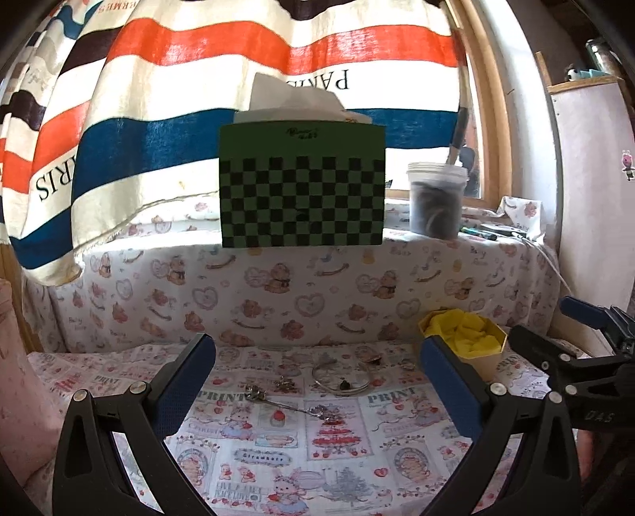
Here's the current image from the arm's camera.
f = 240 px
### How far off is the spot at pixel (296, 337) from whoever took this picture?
0.308 m or so.

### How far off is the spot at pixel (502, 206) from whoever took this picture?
0.405 m or so.

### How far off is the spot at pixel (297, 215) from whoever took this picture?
0.241 m or so.

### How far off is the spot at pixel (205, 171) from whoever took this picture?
0.251 m or so.

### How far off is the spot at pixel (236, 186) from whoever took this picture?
0.226 m or so.

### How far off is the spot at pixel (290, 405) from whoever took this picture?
0.206 m or so.

